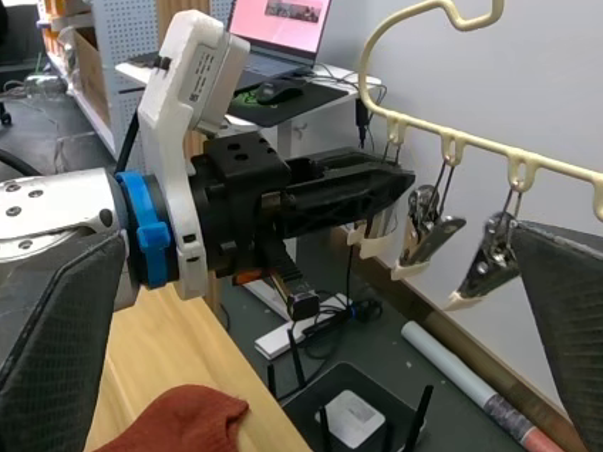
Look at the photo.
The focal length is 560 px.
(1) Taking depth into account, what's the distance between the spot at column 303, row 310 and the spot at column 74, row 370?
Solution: 6.8 inches
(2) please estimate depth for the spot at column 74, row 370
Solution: 3.1 inches
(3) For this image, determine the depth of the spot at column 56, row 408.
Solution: 2.9 inches
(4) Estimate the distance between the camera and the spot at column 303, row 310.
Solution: 9.8 inches
